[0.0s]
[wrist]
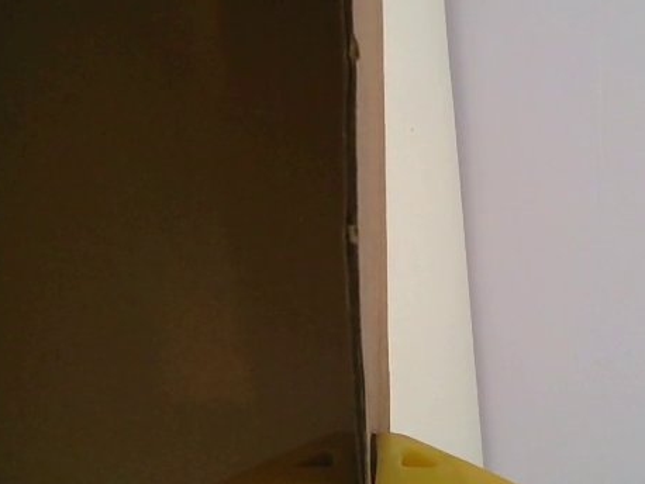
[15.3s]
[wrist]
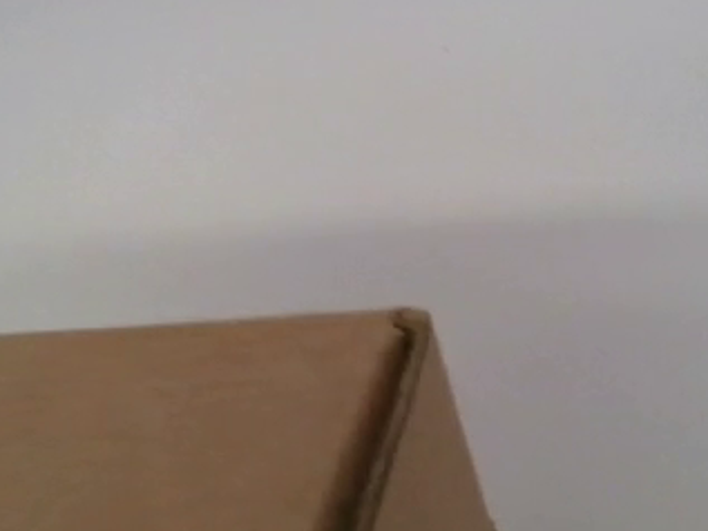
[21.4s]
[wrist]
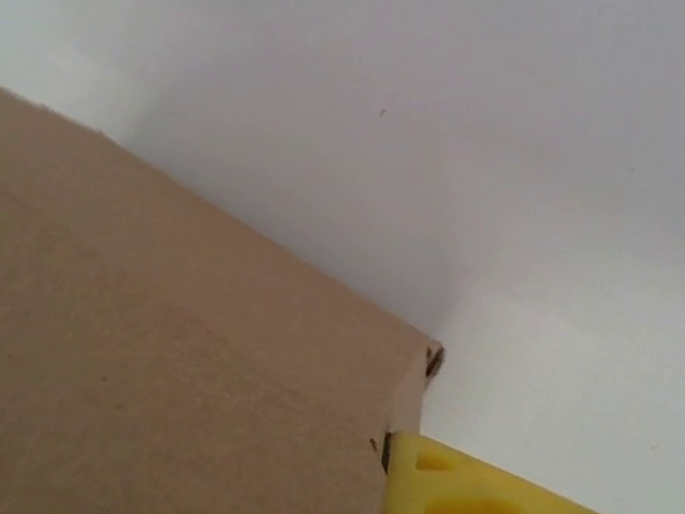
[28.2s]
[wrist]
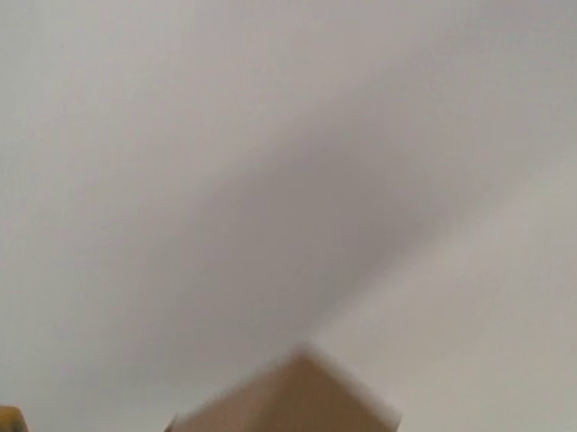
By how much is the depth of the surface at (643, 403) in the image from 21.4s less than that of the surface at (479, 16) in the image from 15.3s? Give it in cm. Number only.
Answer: 21.8
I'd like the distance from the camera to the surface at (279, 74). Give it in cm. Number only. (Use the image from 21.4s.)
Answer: 24.2
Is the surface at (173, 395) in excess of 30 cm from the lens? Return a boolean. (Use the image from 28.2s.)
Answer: true
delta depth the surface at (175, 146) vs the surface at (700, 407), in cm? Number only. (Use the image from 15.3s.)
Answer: 15.0
